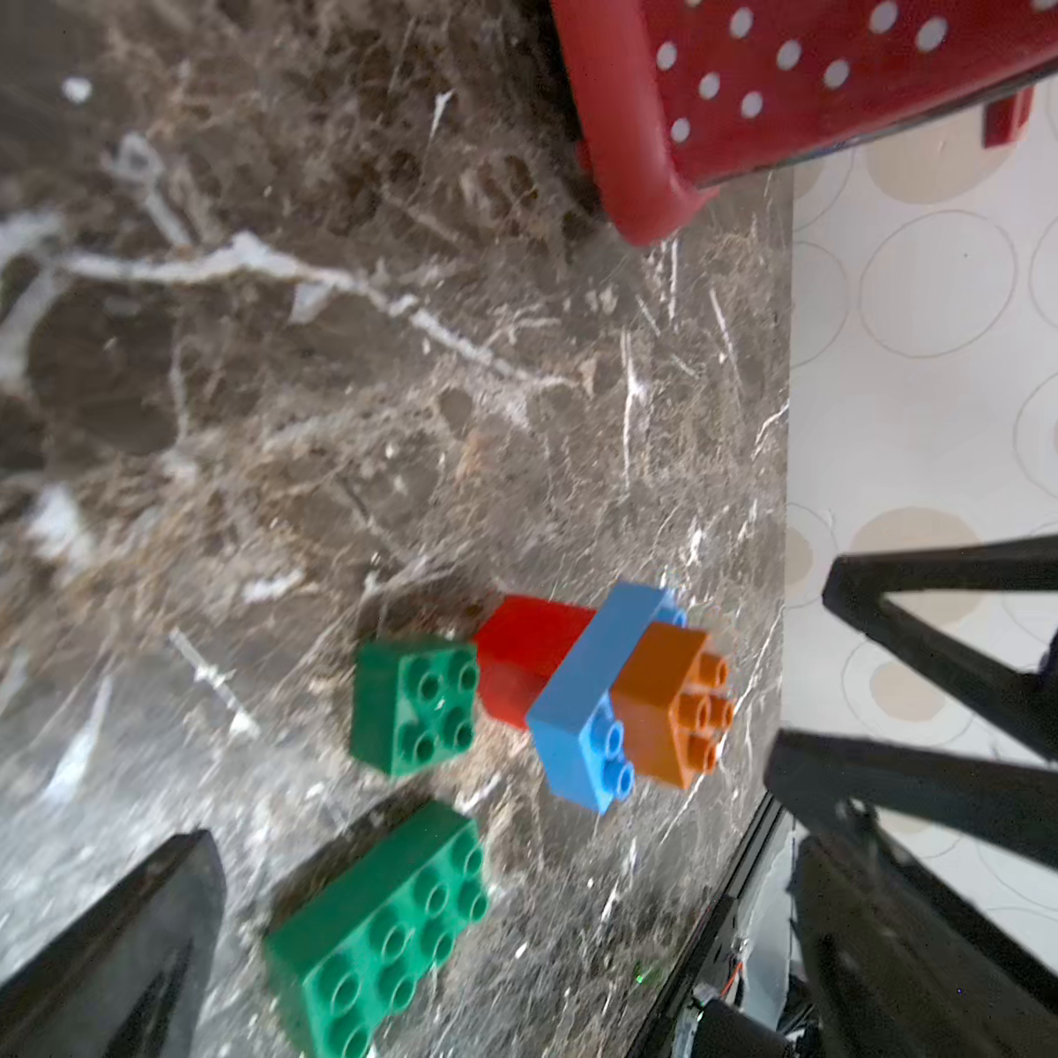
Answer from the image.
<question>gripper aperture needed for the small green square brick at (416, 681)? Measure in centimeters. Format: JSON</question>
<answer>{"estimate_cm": 4}</answer>
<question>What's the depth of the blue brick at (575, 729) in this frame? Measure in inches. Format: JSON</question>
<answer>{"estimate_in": 6}</answer>
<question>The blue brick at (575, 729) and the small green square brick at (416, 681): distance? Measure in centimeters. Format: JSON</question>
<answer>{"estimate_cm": 5}</answer>
